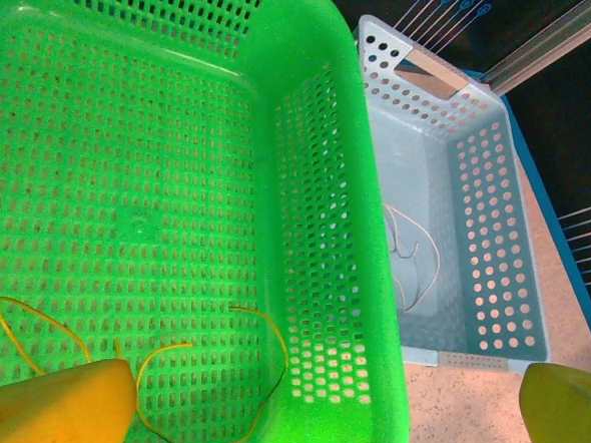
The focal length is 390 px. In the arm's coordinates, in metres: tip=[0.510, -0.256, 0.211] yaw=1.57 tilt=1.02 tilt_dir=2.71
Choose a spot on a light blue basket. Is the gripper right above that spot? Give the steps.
Light blue basket: at (468, 301)
Going straight down, the gripper lands at: (157, 398)
Offset right in the image: about 0.295 m
Offset up in the image: about 0.103 m
Image right, in the arm's axes = (cos(yaw), sin(yaw)) = (cos(1.57), sin(1.57)) = (0.001, 1.000)
Image up, in the arm's axes = (-sin(yaw), cos(yaw)) = (-1.000, 0.001)
Move = offset right * image right + offset up * image up = 0.295 * (0.001, 1.000) + 0.103 * (-1.000, 0.001) = (-0.103, 0.295) m
New position = tip + move = (0.510, -0.256) + (-0.103, 0.295) = (0.407, 0.039) m
Distance to move = sqrt((-0.103)^2 + 0.295^2) = 0.312 m
Lined up (within 0.02 m)? 0.312 >= 0.02, so no
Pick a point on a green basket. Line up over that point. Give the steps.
Green basket: at (187, 170)
Going straight down, the gripper lands at: (157, 398)
Offset right in the image: about -0.006 m (measured in the arm's xy plane; from this camera angle, the point appears right of the landing spot)
Offset up in the image: about 0.159 m
Image right, in the arm's axes = (cos(yaw), sin(yaw)) = (cos(1.57), sin(1.57)) = (0.001, 1.000)
Image up, in the arm's axes = (-sin(yaw), cos(yaw)) = (-1.000, 0.001)
Move = offset right * image right + offset up * image up = -0.006 * (0.001, 1.000) + 0.159 * (-1.000, 0.001) = (-0.159, -0.006) m
New position = tip + move = (0.510, -0.256) + (-0.159, -0.006) = (0.351, -0.262) m
Distance to move = sqrt((-0.159)^2 + (-0.006)^2) = 0.159 m
Lined up already (within 0.02 m)? 0.159 >= 0.02, so no
